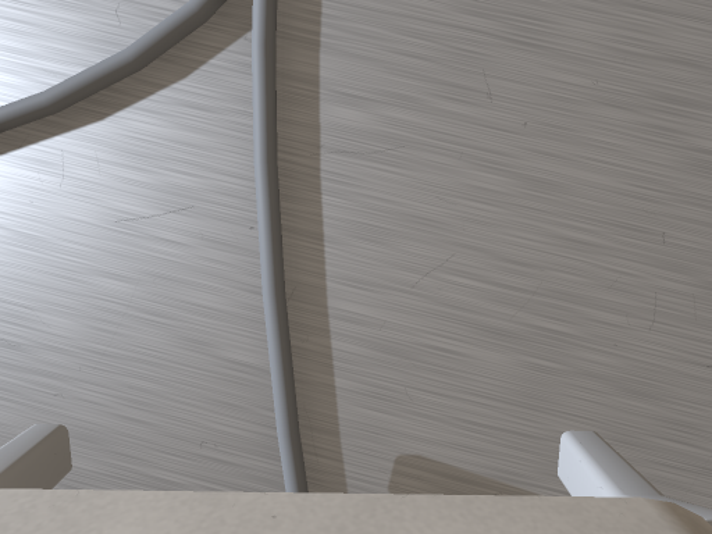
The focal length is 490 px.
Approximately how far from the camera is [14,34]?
140 millimetres

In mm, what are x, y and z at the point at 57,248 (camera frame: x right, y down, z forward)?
(-87, -5, 145)

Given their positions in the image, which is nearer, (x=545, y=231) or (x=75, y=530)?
(x=75, y=530)

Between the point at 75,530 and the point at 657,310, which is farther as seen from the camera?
the point at 657,310

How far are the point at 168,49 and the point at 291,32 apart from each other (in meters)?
0.034

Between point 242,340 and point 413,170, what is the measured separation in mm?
69

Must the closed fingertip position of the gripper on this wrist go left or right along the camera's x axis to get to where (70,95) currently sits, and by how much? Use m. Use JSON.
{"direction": "left", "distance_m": 0.068}

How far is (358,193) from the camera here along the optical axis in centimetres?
13.8

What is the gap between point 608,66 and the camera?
0.430 feet

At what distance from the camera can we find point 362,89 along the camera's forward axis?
0.136 m

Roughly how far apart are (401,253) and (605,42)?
77 millimetres

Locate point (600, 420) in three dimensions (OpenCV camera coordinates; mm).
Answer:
(69, 43, 139)

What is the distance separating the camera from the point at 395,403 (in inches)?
5.61

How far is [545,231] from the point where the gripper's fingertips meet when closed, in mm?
84

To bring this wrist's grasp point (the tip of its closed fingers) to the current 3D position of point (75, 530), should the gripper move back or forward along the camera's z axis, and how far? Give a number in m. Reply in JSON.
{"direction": "back", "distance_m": 0.065}

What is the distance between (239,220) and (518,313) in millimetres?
83

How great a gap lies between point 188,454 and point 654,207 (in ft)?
0.491

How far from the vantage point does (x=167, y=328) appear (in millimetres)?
145

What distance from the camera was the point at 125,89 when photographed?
139 mm

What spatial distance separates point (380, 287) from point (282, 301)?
0.090ft

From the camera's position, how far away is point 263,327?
143 millimetres

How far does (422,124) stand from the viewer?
135 mm

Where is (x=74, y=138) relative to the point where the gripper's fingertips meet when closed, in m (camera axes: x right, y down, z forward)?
(-0.071, -0.078, 0.031)

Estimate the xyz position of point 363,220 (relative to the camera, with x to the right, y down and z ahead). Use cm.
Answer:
(0.2, -1.3, 13.9)
